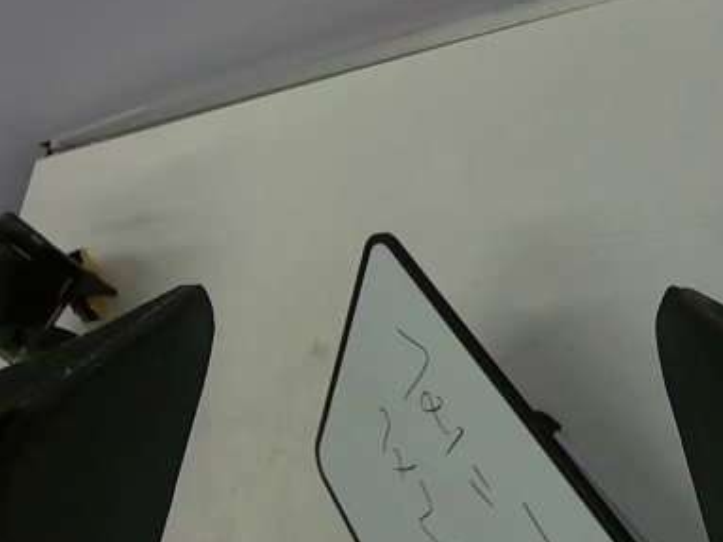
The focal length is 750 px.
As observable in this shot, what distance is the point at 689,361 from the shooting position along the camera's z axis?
0.410 ft

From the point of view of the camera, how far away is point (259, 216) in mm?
677

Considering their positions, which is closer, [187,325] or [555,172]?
[187,325]

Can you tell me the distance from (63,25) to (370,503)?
55.0 cm

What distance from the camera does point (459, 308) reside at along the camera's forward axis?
52.3 cm

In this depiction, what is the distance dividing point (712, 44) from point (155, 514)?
1.570ft

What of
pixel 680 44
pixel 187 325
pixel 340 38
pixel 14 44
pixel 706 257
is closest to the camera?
pixel 187 325

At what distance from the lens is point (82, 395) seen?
0.336 ft

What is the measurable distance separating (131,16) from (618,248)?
0.498 m

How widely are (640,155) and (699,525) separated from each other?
22.9 cm

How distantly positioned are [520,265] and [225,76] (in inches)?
16.29

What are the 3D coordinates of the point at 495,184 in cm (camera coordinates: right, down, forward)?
(9.9, -6.4, 54.0)

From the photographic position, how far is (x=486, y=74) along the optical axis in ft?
1.898

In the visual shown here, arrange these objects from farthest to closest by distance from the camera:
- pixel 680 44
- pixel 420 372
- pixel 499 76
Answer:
pixel 499 76 → pixel 680 44 → pixel 420 372

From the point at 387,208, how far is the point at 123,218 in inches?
13.24

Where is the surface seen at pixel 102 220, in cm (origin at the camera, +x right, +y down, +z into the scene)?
(-27.3, -5.6, 81.7)

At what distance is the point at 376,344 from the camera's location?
419mm

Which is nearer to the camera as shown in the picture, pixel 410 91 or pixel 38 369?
pixel 38 369

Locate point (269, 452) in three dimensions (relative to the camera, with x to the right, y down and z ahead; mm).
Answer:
(-68, 134, 582)

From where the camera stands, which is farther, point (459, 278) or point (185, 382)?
point (459, 278)

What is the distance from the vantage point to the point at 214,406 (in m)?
0.631

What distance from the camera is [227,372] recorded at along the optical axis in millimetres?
634

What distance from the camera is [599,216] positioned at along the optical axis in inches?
18.99
